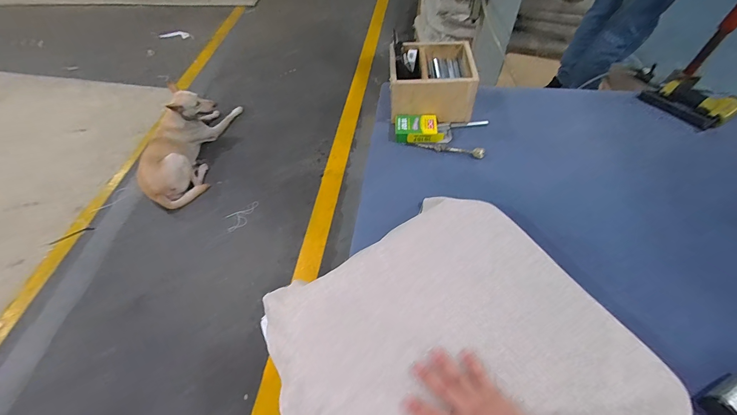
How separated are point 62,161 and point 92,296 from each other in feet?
3.807

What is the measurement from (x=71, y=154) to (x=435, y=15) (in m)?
2.445

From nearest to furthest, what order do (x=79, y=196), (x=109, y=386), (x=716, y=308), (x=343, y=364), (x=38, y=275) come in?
(x=343, y=364) → (x=716, y=308) → (x=109, y=386) → (x=38, y=275) → (x=79, y=196)

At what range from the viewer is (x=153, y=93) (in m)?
2.163

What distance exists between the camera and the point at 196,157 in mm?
1915

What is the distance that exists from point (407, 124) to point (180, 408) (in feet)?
4.517

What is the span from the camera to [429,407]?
1.560ft

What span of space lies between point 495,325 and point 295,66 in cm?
257.3

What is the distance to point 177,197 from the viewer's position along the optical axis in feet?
5.716

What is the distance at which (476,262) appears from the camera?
0.588m

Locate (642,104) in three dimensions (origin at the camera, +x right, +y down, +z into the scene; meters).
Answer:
(0.769, -0.289, 0.906)

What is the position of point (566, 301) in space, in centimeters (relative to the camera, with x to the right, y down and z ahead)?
(33.7, 16.1, 55.0)

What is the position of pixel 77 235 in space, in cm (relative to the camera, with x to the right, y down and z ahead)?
(-150.6, 14.4, 166.7)

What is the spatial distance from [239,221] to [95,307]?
0.669 meters

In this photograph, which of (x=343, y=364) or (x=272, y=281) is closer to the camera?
(x=343, y=364)

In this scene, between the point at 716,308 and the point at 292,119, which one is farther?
the point at 292,119

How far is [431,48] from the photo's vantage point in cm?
94.0

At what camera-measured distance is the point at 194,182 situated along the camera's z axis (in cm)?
181.1

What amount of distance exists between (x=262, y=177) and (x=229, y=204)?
227 mm

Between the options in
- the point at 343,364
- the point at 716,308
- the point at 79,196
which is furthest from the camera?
the point at 79,196

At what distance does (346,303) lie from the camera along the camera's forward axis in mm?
569

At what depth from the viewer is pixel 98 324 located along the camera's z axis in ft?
4.311
